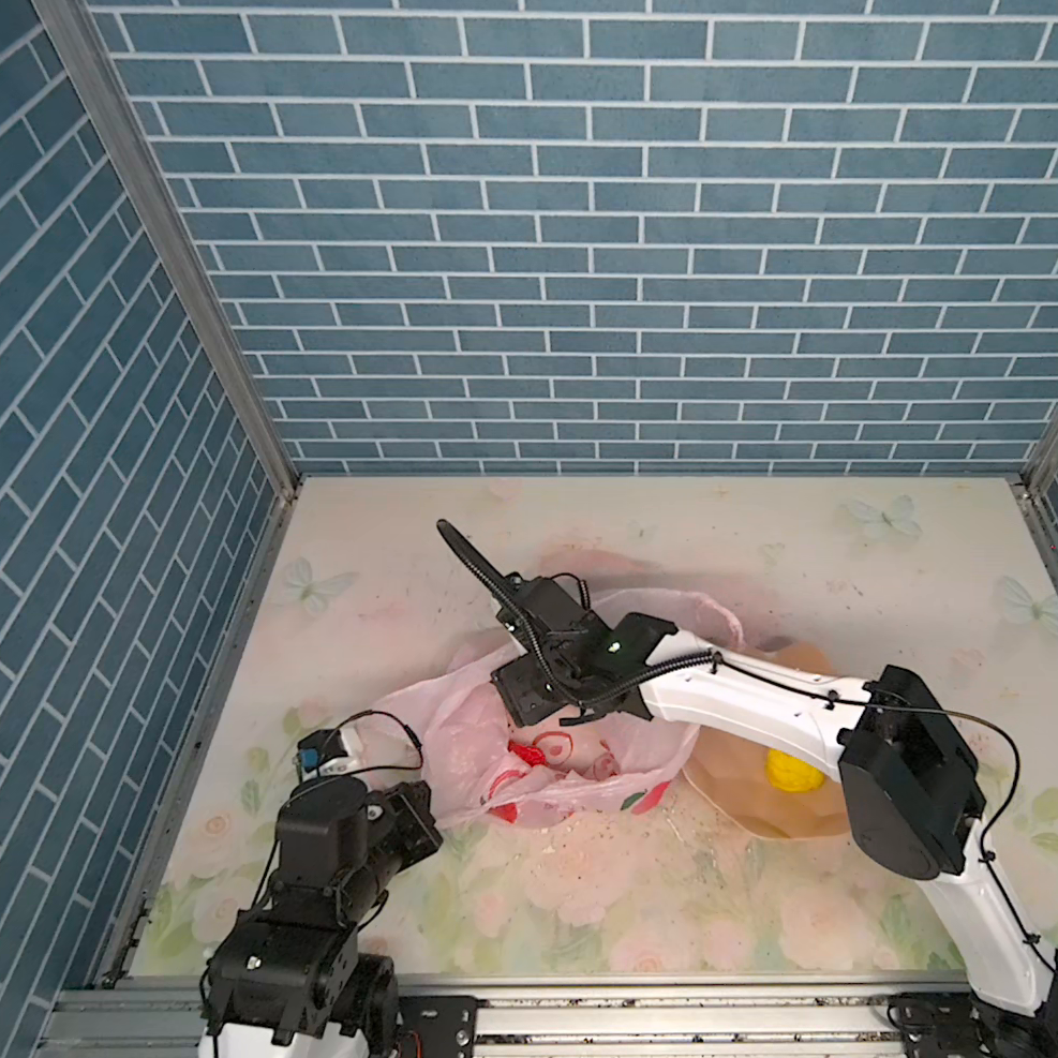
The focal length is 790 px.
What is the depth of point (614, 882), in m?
0.850
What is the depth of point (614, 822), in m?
0.889
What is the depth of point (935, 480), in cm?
124.5
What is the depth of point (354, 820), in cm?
60.3
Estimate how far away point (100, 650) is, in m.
0.838
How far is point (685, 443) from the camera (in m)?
1.220
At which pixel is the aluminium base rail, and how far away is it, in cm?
(116, 1040), 76.3 cm
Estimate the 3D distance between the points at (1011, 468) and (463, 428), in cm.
87.8
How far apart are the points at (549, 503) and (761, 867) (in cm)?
61.3
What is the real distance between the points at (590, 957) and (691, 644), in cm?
38.6
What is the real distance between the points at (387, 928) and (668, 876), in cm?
29.8
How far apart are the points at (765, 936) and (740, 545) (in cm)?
53.0
